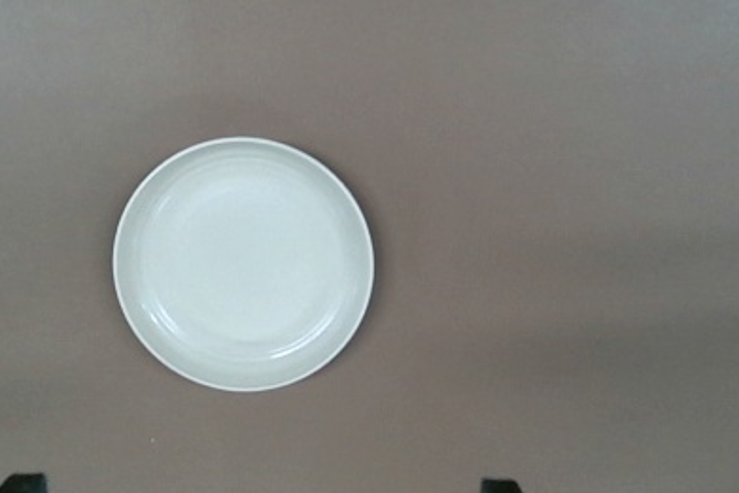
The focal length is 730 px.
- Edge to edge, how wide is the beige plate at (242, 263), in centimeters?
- 20.1 centimeters
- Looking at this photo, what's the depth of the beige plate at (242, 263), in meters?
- 0.575 meters
